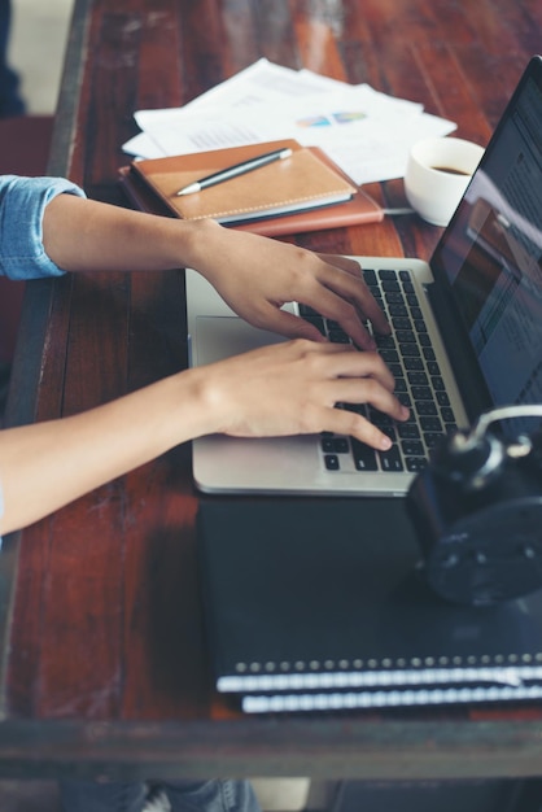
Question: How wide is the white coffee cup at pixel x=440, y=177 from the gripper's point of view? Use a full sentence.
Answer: The real width of the white coffee cup at pixel x=440, y=177 is roughly 0.3ft.

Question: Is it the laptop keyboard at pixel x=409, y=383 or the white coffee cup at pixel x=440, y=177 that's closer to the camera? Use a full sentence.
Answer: Between the laptop keyboard at pixel x=409, y=383 and the white coffee cup at pixel x=440, y=177, the one closer to the camera is the laptop keyboard.

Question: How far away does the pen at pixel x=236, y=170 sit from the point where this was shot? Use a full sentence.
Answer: From the look of it, the pen at pixel x=236, y=170 is 4.4ft from the camera.

